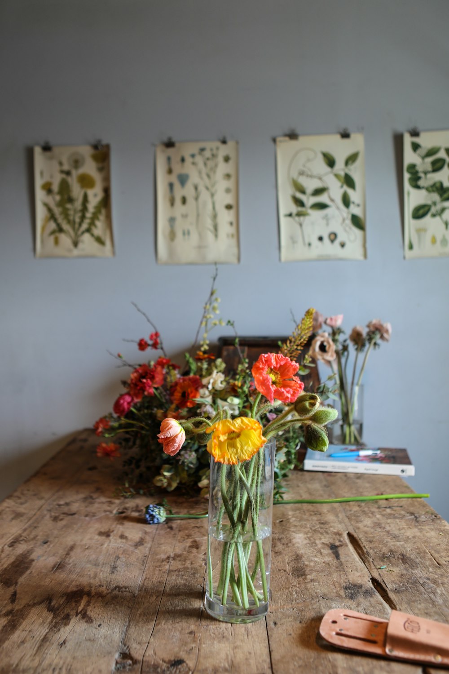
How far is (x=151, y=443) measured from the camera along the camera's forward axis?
1.50m

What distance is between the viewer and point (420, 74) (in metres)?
2.01

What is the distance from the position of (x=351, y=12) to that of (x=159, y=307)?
130cm

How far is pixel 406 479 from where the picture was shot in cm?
208

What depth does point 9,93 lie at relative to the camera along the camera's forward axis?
211cm

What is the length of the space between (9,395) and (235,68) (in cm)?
152

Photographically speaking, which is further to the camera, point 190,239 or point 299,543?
point 190,239

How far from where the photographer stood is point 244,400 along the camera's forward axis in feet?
4.68

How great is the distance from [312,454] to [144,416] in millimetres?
543

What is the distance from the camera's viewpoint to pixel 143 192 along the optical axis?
6.86ft

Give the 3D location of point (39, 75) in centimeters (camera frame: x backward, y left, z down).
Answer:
(-210, 70, -100)

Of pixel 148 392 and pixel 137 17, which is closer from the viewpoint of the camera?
pixel 148 392

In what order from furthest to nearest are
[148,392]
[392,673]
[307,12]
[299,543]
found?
[307,12], [148,392], [299,543], [392,673]

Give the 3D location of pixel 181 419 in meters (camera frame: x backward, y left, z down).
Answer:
(-1.41, 0.11, 0.21)

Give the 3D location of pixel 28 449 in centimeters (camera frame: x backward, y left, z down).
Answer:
(-217, 78, 44)

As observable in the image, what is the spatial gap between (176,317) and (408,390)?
916 mm

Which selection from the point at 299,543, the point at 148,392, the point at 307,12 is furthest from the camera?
the point at 307,12

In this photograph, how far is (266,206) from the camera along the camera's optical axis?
206 centimetres

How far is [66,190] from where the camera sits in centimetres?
210

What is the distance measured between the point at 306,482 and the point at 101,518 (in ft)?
1.90

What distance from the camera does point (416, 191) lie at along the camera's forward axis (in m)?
2.01

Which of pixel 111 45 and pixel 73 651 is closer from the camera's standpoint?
pixel 73 651

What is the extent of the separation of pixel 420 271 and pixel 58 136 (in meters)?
1.46
